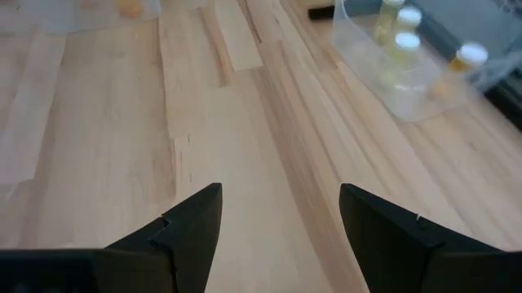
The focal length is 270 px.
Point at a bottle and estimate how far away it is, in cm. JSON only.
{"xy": [390, 17], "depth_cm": 34.7}
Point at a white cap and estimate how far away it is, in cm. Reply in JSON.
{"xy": [471, 53], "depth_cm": 27.4}
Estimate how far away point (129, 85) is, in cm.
34.2
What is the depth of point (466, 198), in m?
0.254
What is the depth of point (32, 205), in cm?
25.1
